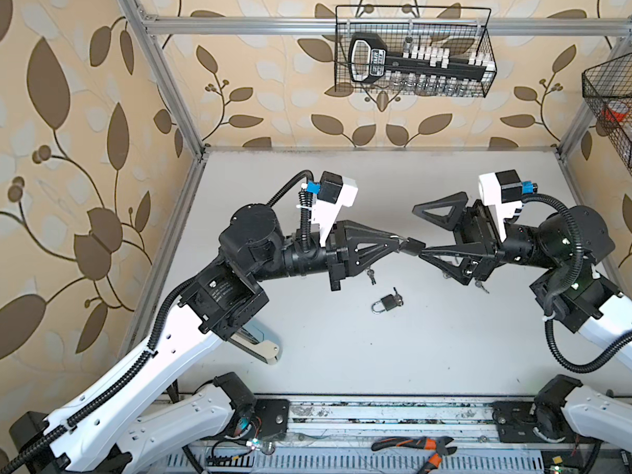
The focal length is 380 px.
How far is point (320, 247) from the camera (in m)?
0.51
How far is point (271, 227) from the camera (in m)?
0.45
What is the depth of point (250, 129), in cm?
121.9
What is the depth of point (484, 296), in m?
0.92
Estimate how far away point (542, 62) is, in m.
1.03
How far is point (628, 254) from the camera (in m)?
0.98
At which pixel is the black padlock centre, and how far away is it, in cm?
(391, 301), 90.6 cm
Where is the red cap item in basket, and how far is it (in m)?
(615, 109), 0.878 m
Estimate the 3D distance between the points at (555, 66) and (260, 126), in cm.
86.4
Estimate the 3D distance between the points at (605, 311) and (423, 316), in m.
0.46
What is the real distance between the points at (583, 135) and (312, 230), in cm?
103.6
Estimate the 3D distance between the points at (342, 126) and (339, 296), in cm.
53.0
